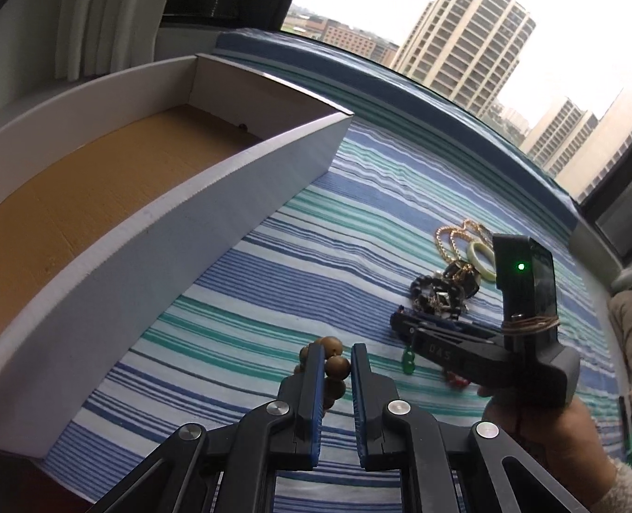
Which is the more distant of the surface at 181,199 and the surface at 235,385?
The surface at 235,385.
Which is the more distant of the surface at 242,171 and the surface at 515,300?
The surface at 242,171.
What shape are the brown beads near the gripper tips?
Round, like small balls
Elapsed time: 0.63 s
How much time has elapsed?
The elapsed time is 0.63 s.
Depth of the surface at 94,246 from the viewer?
11.8 cm.
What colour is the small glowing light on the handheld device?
Bright green
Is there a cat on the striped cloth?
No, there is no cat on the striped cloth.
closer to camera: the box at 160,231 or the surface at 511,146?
The box at 160,231.
